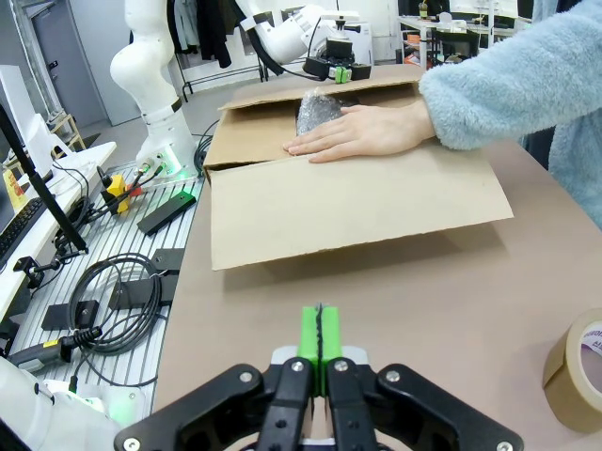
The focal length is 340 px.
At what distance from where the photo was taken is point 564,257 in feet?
1.084

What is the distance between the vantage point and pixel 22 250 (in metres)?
0.672

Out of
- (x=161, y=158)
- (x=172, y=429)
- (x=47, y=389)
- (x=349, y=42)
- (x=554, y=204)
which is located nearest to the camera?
(x=172, y=429)

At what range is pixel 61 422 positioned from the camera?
27.5cm

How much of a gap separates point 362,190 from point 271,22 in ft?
1.869

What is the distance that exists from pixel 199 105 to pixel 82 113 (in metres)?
2.120

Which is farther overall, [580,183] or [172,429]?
[580,183]

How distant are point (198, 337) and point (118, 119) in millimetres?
4667

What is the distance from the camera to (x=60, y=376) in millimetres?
461

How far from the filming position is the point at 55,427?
262mm

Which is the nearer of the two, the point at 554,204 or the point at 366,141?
the point at 366,141

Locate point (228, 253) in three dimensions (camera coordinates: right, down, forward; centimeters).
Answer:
(-7.4, 2.0, 33.7)

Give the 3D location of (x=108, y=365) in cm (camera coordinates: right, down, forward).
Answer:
(-33.3, 22.8, 48.3)

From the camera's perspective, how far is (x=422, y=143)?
0.372 metres

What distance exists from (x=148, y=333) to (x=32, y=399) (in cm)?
28.5

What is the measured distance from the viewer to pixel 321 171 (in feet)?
1.215

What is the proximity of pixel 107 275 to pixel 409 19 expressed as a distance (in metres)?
3.553

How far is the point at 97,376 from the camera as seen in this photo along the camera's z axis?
46.5 cm

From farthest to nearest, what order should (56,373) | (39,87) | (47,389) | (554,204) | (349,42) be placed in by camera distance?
(39,87) > (349,42) > (56,373) > (554,204) > (47,389)

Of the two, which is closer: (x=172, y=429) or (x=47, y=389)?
(x=172, y=429)

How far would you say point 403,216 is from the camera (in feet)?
1.096

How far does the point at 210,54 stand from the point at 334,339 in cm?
419.1

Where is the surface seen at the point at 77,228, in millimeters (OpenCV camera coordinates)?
(-573, -11, 730)
